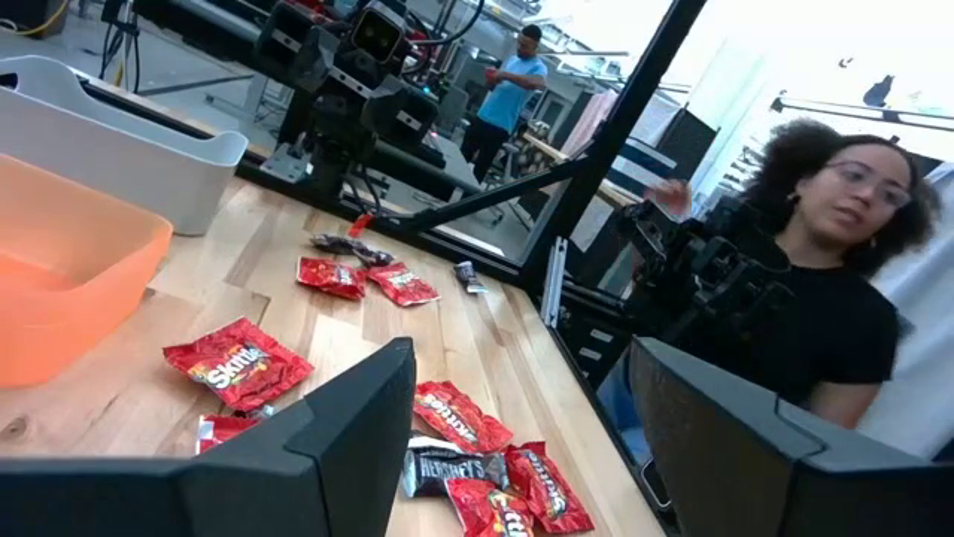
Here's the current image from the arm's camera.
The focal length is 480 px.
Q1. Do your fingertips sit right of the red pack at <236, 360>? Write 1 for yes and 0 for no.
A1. 1

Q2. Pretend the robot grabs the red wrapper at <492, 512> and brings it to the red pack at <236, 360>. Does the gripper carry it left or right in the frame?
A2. left

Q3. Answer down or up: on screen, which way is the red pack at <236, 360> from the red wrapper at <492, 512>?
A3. up

